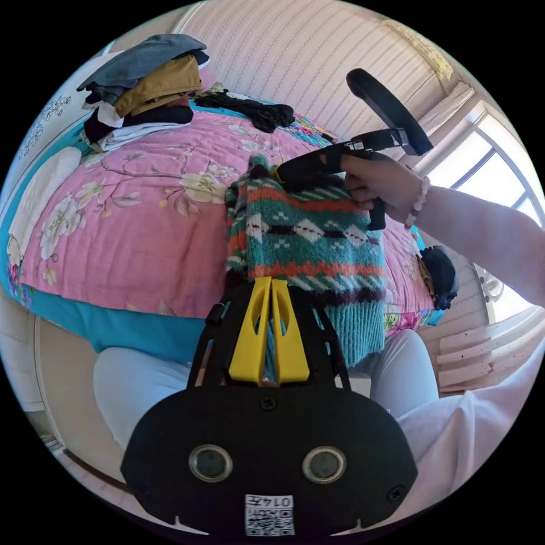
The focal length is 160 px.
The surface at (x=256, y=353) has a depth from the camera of 6.9 centimeters.
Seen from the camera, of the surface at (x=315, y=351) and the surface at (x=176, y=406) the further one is the surface at (x=315, y=351).
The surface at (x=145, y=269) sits 16.3 centimeters from the camera.
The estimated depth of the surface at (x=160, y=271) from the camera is 17.2 centimeters.
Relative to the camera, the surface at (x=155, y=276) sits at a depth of 16.7 centimeters.
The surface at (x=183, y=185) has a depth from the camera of 22.5 centimeters.
